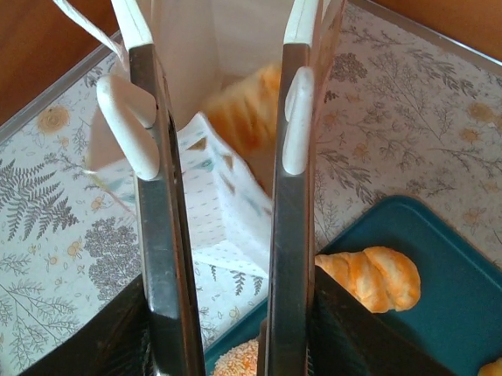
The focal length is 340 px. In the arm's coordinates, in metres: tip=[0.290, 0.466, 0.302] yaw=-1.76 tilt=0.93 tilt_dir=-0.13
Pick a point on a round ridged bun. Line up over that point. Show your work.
Round ridged bun: pixel (238, 362)
Going straight down, the gripper lands at: (251, 322)
Error right in the picture ≈ -0.013 m
Error up in the picture ≈ -0.034 m
Picture right, in the arm's axes = (cos(yaw), sin(yaw)) = (cos(-1.76), sin(-1.76)) = (-0.188, -0.982)
Picture up, in the arm's axes = (-sin(yaw), cos(yaw)) = (0.982, -0.188)
Move = error right × picture right + error up × picture up = -0.013 × (-0.188, -0.982) + (-0.034) × (0.982, -0.188) = (-0.031, 0.019) m
Goal = tip + move = (0.290, 0.466) + (-0.031, 0.019) = (0.259, 0.485) m
Distance to move = √((-0.031)² + 0.019²) = 0.036 m
Lined up before the move (within 0.02 m)? 0.036 ≥ 0.02, so no
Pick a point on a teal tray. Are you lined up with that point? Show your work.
Teal tray: pixel (454, 323)
Going straight down, the gripper lands at: (251, 322)
Error right in the picture ≈ 0.197 m
Error up in the picture ≈ -0.003 m
Picture right, in the arm's axes = (cos(yaw), sin(yaw)) = (cos(-1.76), sin(-1.76)) = (-0.188, -0.982)
Picture up, in the arm's axes = (-sin(yaw), cos(yaw)) = (0.982, -0.188)
Move = error right × picture right + error up × picture up = 0.197 × (-0.188, -0.982) + (-0.003) × (0.982, -0.188) = (-0.040, -0.193) m
Goal = tip + move = (0.290, 0.466) + (-0.040, -0.193) = (0.250, 0.273) m
Distance to move = √((-0.040)² + (-0.193)²) = 0.197 m
Lined up (within 0.02 m)? 0.197 ≥ 0.02, so no
